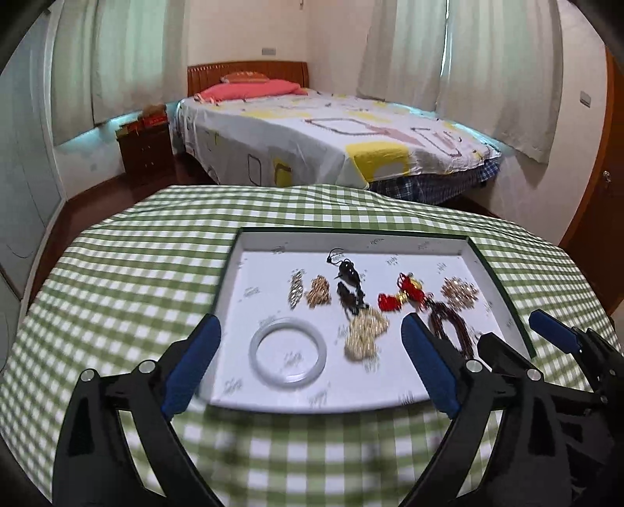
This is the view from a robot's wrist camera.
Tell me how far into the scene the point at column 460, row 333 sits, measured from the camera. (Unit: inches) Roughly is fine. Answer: about 8 inches
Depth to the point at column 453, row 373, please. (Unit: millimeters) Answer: about 66 millimeters
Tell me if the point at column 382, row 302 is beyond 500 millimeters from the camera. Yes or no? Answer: no
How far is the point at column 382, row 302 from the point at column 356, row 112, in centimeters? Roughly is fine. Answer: about 105 centimeters
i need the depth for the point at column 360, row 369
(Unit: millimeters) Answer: about 195 millimeters
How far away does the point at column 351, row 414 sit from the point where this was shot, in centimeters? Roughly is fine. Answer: about 16 centimeters
